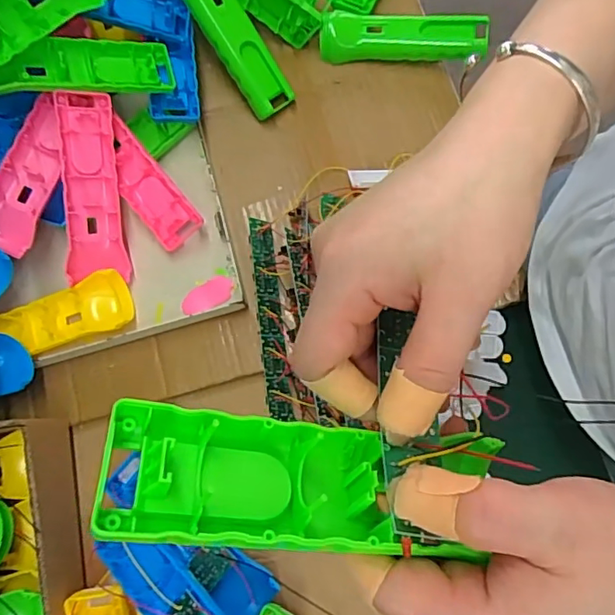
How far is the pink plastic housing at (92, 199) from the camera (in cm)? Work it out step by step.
Edge pixels: (85, 91), (99, 270)
Real size ≈ 14.6 cm
Size in the image = sqrt((99 - 85)^2 + (270 - 91)^2) = 180 px
Focal length ≈ 550 px
Distance = focal length * real size / size in the image = 550 * 14.6 / 180 = 44.6 cm
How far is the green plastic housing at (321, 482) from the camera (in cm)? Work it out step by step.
Edge pixels: (91, 518), (488, 558)
Real size ≈ 13.8 cm
Size in the image = sqrt((488 - 91)^2 + (558 - 518)^2) = 399 px
Distance = focal length * real size / size in the image = 550 * 13.8 / 399 = 19.0 cm
